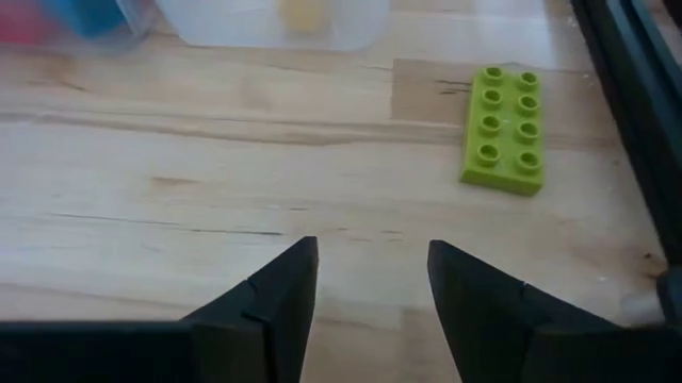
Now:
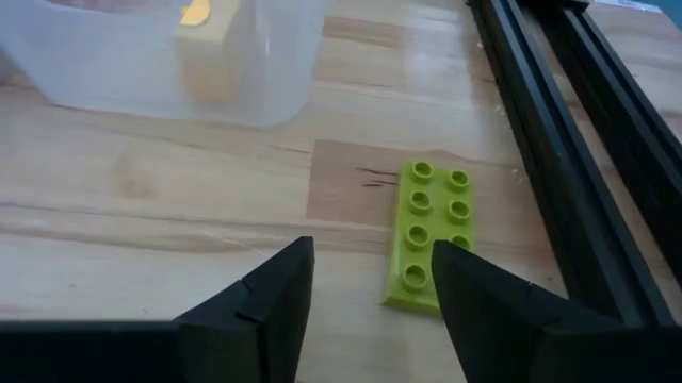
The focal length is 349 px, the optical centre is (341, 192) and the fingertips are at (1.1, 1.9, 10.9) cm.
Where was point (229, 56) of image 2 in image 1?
out of view
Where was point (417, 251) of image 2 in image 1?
[489, 136]
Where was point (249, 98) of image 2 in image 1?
[336, 26]
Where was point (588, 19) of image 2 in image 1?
out of view
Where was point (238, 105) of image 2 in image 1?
[324, 34]
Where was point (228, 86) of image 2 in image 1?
[316, 19]
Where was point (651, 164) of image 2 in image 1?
out of view
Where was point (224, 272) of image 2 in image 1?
[331, 158]
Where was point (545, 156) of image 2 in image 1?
[619, 64]
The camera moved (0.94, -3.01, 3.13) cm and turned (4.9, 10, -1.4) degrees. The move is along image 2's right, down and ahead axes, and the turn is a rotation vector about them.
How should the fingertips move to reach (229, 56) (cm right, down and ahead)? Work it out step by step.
Same point in image 1: out of view, so can't triangulate
Estimated depth ≈ 13.7 cm
Right of the camera = (x - centre x) * depth / focal length = (229 - 341) * 13.7 / 349 = -4.4 cm
Down from the camera = (y - centre y) * depth / focal length = (56 - 192) * 13.7 / 349 = -5.3 cm
From the fingertips = (right, down, depth) - fingertips = (-4.4, -5.3, 13.7) - (1.1, 1.9, 10.9) = (-5.5, -7.2, 2.8) cm
If I closed now, would that point be between the fingertips? no
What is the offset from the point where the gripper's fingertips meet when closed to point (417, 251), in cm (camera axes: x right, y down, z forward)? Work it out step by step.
Same point in image 1: (489, 136)
Lens distortion: small
Without the rotation = (489, 136) rotated by (-4.9, -10, 1.4) degrees = (421, 171)
Shift in y = 171 - 251 = -80 px
Pixels from centre = 171 - 192 = -21 px
Depth = (focal length * move down - pixels from centre * move ahead) / shift = (349 * (-3.01) - (-21) * 3.13) / (-80) = (-1050.49 - (-65.73)) / (-80) = -984.76 / (-80) = 12.3 cm
Right of the camera = (x - centre x) * depth / focal length = (417 - 341) * 12.3 / 349 = 2.7 cm
Down from the camera = (y - centre y) * depth / focal length = (251 - 192) * 12.3 / 349 = 2.1 cm
From the fingertips = (right, down, depth) - fingertips = (2.7, 2.1, 12.3) - (1.1, 1.9, 10.9) = (1.6, 0.2, 1.4) cm
If I closed now, would that point be between the fingertips? maybe
